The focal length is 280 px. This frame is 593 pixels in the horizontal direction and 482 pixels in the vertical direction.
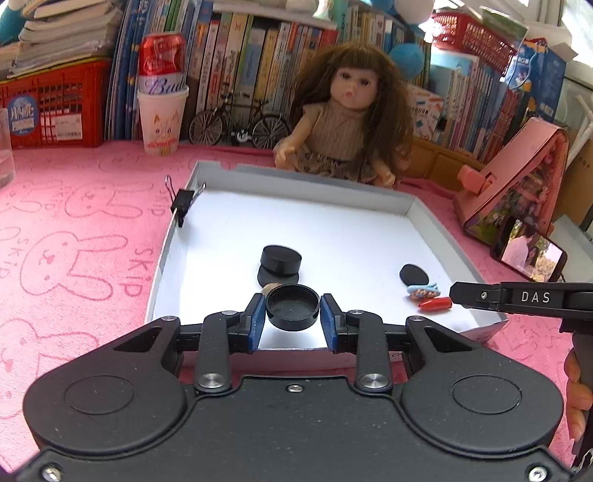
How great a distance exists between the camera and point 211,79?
39.5cm

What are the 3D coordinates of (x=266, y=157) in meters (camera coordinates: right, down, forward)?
(-0.046, -0.125, 0.439)

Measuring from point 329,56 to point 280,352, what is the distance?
0.372 meters

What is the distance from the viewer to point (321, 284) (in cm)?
23.7

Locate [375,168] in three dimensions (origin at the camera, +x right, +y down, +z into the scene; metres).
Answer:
(0.121, -0.098, 0.398)

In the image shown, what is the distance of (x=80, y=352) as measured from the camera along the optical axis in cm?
12.7

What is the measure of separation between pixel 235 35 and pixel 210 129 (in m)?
0.168

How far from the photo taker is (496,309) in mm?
143

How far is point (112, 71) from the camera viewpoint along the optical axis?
1.028 feet

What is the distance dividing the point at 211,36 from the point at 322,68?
0.191 m

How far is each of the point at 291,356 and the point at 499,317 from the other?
0.214 meters

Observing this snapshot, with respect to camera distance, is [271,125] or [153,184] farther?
[271,125]

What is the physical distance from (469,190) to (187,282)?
17.70 inches

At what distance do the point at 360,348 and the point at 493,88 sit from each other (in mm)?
709

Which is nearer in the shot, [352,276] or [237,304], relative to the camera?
[237,304]

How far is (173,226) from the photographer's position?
0.681 feet

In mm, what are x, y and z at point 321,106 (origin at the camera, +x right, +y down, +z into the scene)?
(38, -186, 376)

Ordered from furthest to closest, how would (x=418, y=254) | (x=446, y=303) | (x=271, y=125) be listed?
(x=271, y=125), (x=418, y=254), (x=446, y=303)

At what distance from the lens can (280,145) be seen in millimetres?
365

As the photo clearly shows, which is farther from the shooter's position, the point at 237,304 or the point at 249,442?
the point at 237,304

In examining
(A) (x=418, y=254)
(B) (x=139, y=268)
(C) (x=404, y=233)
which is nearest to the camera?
(B) (x=139, y=268)

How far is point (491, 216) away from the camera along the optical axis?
1.238ft

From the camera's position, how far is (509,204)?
14.28 inches
